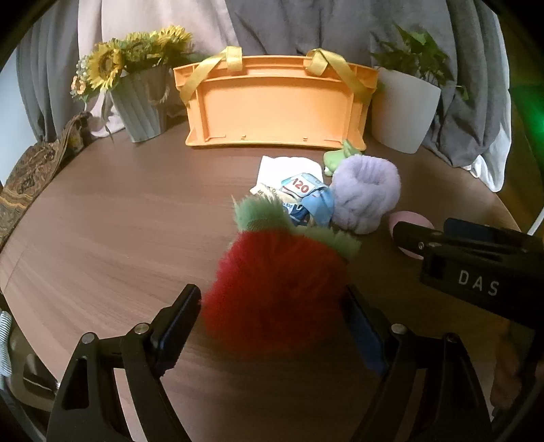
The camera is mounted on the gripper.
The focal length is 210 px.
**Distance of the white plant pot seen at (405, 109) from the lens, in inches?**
10.3in.

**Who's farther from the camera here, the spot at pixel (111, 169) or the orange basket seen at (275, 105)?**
The spot at pixel (111, 169).

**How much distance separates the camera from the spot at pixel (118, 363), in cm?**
5.4cm.

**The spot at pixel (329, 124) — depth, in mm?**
272mm.

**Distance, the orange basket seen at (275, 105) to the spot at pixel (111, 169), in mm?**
321mm.

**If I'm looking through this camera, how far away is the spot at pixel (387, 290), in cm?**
14.3cm.

